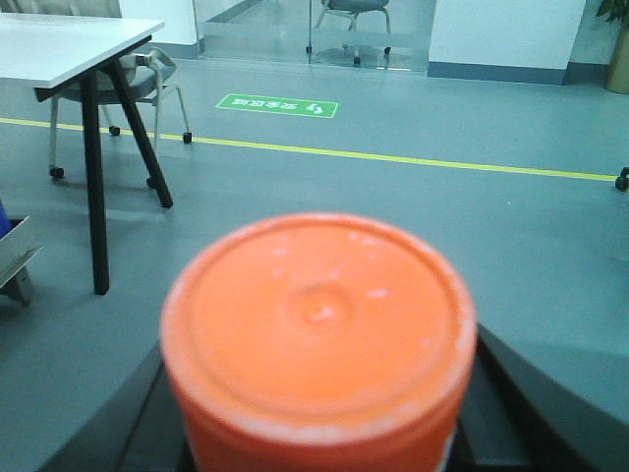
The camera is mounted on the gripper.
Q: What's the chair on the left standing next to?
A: It's next to the white-topped table.
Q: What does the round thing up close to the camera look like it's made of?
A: Probably plastic
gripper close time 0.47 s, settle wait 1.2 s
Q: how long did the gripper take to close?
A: 0.47 s
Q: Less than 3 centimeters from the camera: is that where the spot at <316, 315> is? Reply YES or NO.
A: NO.
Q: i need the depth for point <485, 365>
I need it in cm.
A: 10 centimeters.
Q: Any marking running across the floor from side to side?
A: A thin yellow line
